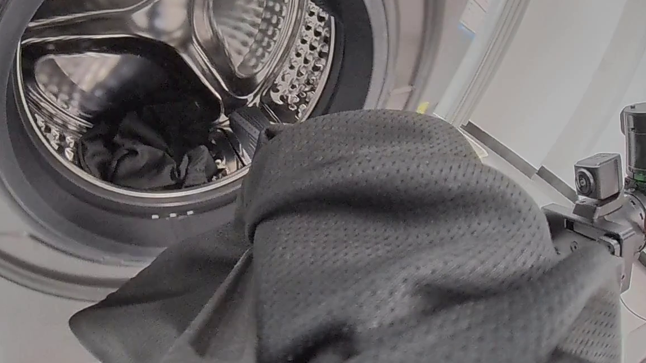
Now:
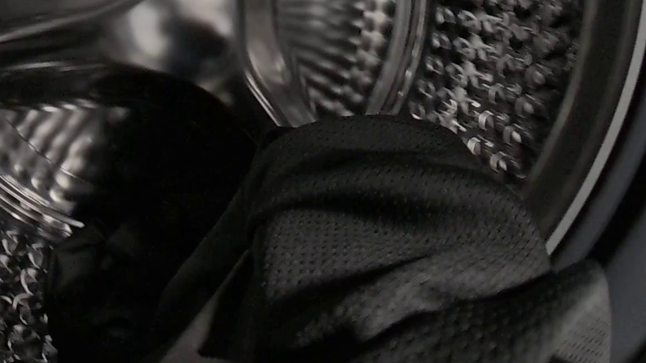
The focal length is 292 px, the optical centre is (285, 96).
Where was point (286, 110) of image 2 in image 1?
[216, 59]
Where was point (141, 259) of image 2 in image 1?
[137, 133]
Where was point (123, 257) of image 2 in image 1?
[127, 133]
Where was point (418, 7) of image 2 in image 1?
[298, 2]
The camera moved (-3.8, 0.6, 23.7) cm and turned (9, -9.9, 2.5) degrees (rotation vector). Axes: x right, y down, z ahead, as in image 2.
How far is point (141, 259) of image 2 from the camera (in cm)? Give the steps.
In image 1: (137, 133)
Lens distortion: too large to triangulate
Depth ≈ 18.9 cm
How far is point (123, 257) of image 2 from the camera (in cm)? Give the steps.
In image 1: (127, 133)
Lens distortion: too large to triangulate
Depth ≈ 19.0 cm
